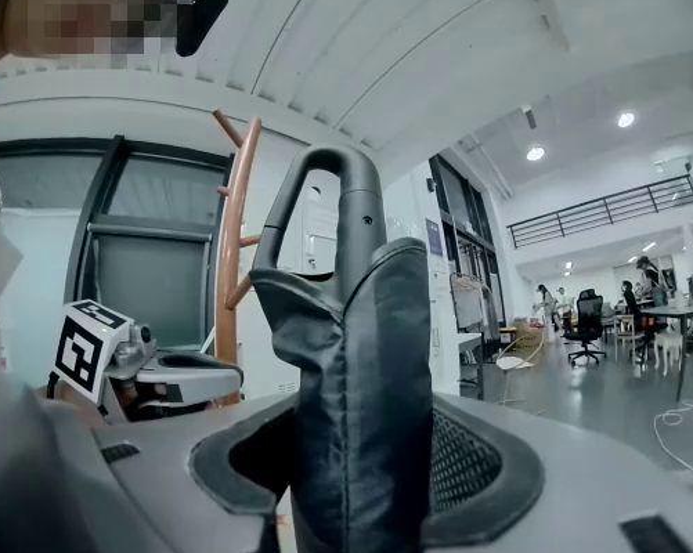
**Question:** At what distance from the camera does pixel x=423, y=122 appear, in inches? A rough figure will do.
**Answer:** The camera is 59 inches from pixel x=423, y=122.

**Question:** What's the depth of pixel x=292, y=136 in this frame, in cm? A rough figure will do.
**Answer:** Approximately 147 centimeters.

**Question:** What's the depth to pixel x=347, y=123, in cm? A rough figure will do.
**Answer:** The depth is 161 centimeters.

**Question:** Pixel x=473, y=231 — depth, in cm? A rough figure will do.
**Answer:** 399 centimeters.

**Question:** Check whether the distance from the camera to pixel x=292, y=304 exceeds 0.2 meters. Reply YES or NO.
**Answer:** NO

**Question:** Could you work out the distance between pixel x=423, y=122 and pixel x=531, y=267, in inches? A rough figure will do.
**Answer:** Around 210 inches.

